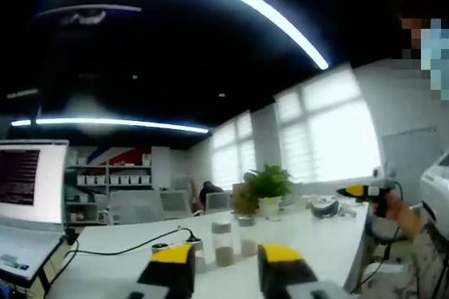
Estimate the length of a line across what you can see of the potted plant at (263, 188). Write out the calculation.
Real span: about 34.8 cm
Opposite edges: (254, 206), (277, 165)
Apparent span = sqrt((277 - 254)^2 + (206 - 165)^2) = 47 px
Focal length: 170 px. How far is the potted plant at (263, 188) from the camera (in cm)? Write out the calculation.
Depth = focal length * real span / apparent span = 170 * 34.8 / 47 = 125.9 cm
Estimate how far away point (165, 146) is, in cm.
538.9
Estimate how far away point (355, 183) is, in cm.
187.2
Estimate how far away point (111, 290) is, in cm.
23.1
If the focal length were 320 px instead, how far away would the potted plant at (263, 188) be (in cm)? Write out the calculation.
Depth = focal length * real span / apparent span = 320 * 34.8 / 47 = 236.9 cm
